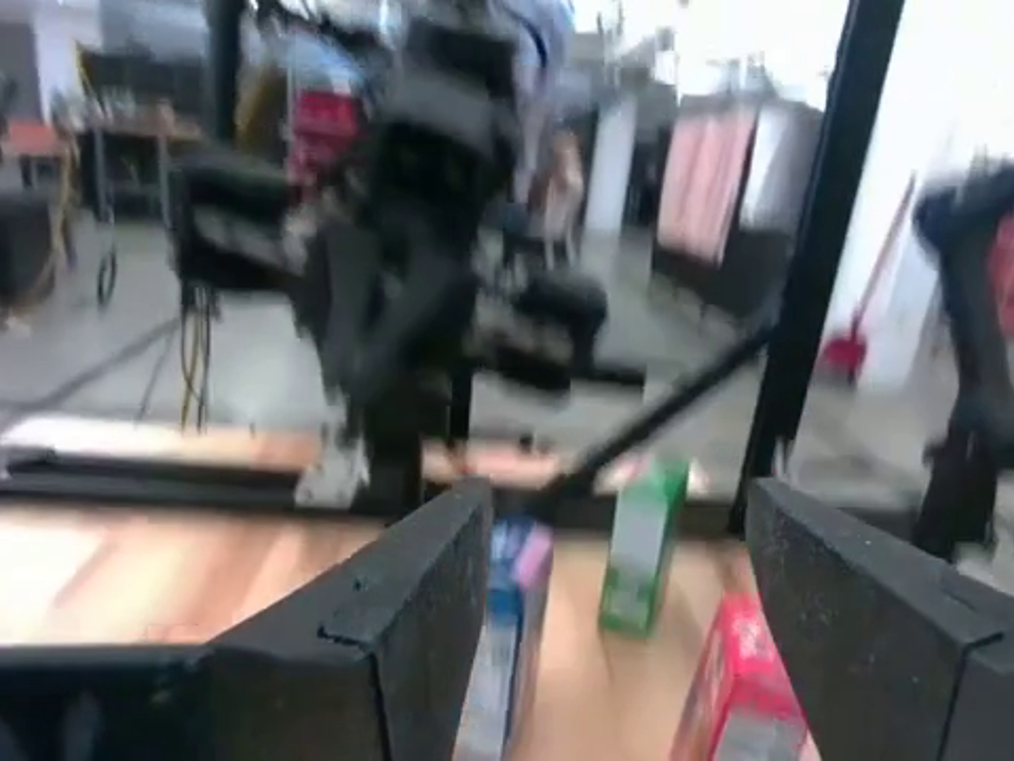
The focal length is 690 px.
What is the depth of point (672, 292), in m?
4.769
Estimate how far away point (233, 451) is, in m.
0.715
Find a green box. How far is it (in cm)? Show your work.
Pixel: (649, 499)
Edges: (621, 633), (660, 459)
Span in pixels = √((660 − 621)² + (633 − 459)²) = 178 px
Real span ≈ 13.9 cm
Distance = focal length × real span / span in pixels = 690 × 13.9 / 178 = 53.9 cm
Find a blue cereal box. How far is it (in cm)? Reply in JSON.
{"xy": [499, 698], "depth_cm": 38.7}
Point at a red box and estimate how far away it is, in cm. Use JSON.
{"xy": [744, 721], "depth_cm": 32.3}
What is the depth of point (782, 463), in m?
0.668
